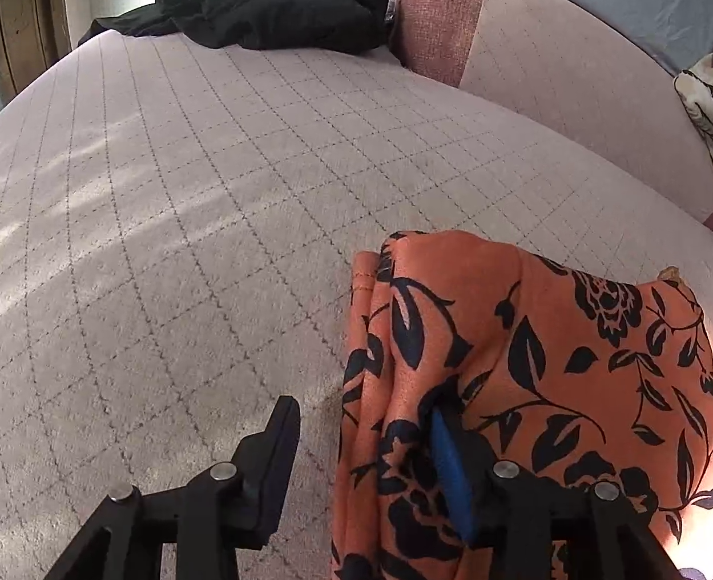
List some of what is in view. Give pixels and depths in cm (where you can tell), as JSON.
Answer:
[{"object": "black garment", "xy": [274, 8]}, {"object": "pink bolster", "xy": [445, 19], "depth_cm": 35.3}, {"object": "quilted bed cover", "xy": [160, 219], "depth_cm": 16.6}]

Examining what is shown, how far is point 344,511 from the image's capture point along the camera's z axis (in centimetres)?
8.9

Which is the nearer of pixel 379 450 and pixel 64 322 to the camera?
pixel 379 450

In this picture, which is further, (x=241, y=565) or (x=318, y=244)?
(x=318, y=244)

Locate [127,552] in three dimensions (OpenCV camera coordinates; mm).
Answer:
(-48, 53, 45)

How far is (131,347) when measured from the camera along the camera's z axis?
12.4 cm

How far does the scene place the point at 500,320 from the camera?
112mm

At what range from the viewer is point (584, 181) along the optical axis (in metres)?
0.318

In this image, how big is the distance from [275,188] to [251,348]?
0.333ft

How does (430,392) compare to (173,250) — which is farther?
(173,250)

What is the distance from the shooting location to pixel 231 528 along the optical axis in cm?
6.1

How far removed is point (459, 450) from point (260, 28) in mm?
416

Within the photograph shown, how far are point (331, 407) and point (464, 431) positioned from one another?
2.28 inches

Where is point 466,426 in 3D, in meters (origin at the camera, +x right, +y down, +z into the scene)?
(0.034, 0.042, 0.099)

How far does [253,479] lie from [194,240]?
4.99 inches

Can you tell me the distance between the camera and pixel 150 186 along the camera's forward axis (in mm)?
179

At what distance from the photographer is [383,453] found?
93 millimetres

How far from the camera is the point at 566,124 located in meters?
0.406
